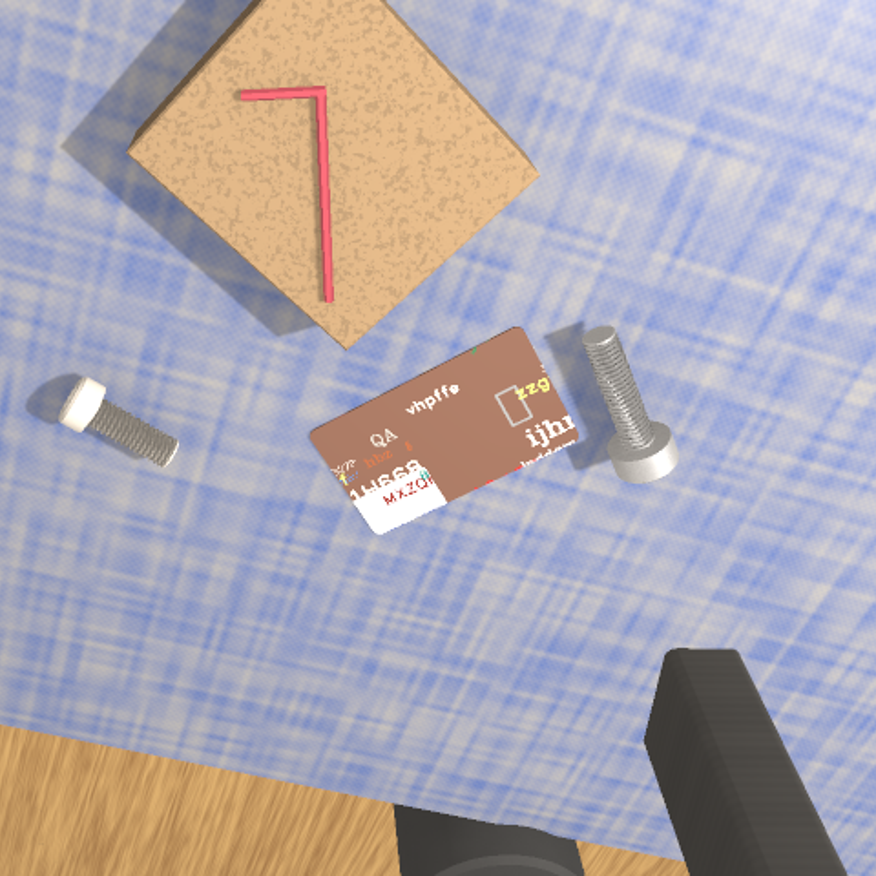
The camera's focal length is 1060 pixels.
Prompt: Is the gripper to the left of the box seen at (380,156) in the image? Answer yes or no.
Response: yes

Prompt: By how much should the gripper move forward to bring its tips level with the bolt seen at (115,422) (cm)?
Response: Approximately 24 cm.

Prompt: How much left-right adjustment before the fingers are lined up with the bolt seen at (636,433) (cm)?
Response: Roughly 11 cm to the right.

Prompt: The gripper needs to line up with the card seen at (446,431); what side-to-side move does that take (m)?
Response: From here, 0.05 m to the right.

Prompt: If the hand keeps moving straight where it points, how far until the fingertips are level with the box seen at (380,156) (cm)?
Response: Looks like 23 cm.

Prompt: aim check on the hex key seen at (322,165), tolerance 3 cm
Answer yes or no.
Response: yes

